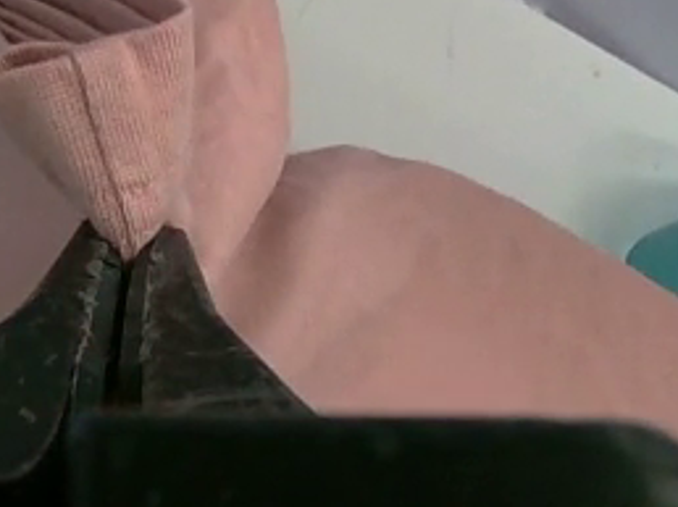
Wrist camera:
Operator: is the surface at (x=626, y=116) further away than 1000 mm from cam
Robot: No
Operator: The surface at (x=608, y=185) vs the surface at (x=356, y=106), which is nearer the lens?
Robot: The surface at (x=356, y=106)
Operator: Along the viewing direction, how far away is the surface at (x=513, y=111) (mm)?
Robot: 722 mm
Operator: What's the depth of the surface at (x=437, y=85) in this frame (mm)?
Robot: 687 mm
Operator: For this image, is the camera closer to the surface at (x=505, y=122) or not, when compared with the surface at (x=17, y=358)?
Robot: No
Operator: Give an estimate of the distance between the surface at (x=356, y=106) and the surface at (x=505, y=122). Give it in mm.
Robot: 122 mm
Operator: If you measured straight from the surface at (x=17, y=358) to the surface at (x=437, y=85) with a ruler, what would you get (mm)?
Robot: 613 mm
